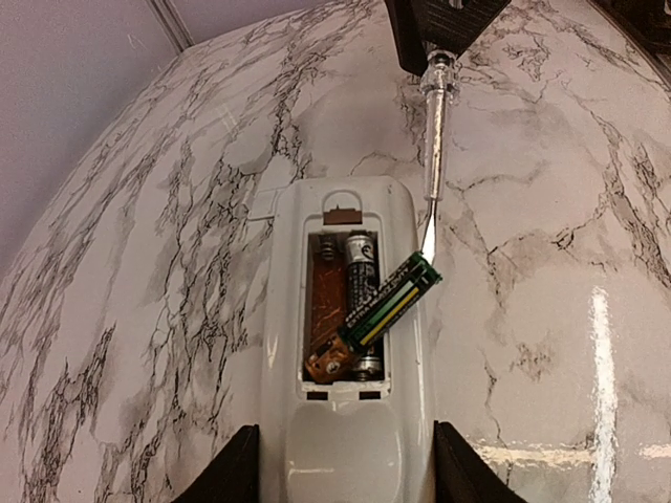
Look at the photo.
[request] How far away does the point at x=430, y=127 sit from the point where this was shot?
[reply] Approximately 10 cm.
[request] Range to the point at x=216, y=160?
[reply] Approximately 26 cm.
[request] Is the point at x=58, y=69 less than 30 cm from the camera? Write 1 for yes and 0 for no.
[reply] 0
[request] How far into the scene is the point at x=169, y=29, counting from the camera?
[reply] Approximately 58 cm.
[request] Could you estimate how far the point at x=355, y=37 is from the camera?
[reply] Approximately 34 cm.
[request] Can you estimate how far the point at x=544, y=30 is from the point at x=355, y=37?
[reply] Approximately 20 cm.
